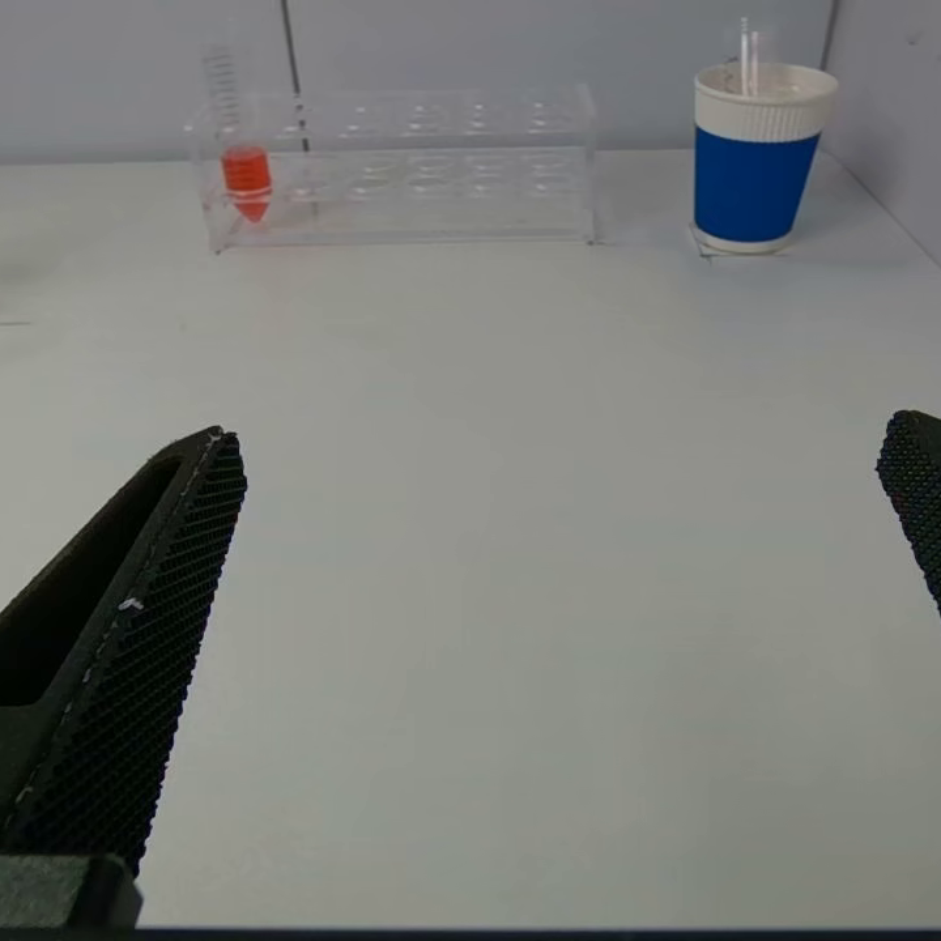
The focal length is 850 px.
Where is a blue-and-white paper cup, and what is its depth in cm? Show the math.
Location: (754, 128)
Opposite edges: (764, 251), (766, 64)
Span in the image = sqrt((766 - 764)^2 + (251 - 64)^2) = 187 px
True span: about 10.8 cm
Depth = focal length * true span / span in the image = 850 * 10.8 / 187 = 49.1 cm
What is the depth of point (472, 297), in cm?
46.7
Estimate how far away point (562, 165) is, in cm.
59.8
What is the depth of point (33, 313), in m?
0.466
